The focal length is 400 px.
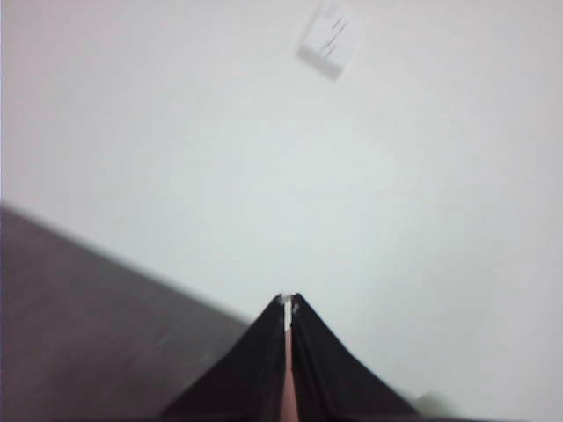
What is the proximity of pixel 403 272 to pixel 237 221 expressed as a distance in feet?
1.158

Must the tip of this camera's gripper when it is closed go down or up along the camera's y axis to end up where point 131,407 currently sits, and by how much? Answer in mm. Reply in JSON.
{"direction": "down", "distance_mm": 166}

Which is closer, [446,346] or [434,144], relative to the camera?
[434,144]

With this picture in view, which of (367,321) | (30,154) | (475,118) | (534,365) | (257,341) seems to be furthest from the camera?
(534,365)

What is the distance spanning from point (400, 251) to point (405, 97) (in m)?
0.299

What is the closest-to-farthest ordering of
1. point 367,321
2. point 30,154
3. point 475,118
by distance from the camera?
1. point 30,154
2. point 475,118
3. point 367,321

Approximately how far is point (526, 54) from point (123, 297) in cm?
81.6

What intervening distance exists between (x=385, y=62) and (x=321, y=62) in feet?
0.374

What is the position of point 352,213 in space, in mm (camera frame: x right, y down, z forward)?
(124, 3, 774)

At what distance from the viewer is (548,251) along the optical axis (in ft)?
2.766

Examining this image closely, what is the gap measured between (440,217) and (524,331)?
33.9cm

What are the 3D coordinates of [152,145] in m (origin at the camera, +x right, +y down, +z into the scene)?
(-0.237, -0.115, 0.698)

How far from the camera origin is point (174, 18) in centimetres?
65.4

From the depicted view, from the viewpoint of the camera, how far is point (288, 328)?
592 mm

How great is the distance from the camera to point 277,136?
0.724m

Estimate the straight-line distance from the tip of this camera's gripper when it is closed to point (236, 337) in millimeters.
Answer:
609

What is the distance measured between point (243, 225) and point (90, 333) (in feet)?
1.096

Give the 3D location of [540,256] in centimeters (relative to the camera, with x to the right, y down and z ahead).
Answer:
(53.0, 9.4, 84.3)

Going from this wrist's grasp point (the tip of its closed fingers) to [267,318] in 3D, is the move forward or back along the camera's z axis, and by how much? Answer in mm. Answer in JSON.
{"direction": "back", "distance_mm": 19}

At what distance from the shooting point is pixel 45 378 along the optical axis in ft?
1.229

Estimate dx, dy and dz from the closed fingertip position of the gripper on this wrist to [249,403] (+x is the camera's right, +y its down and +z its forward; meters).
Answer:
(-0.008, 0.005, -0.052)

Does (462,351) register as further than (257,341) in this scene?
Yes

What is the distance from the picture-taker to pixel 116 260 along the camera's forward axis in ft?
2.369

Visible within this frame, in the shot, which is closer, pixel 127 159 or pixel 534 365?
pixel 127 159

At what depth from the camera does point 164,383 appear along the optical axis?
1.523 ft

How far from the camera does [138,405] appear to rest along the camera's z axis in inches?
16.01

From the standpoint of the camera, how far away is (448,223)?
0.804 meters
